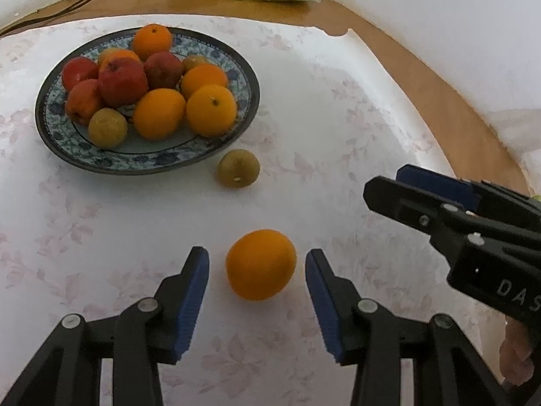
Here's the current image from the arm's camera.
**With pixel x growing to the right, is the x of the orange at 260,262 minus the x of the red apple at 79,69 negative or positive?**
positive

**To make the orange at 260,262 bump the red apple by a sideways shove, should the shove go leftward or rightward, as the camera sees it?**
leftward

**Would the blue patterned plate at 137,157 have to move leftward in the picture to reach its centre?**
no

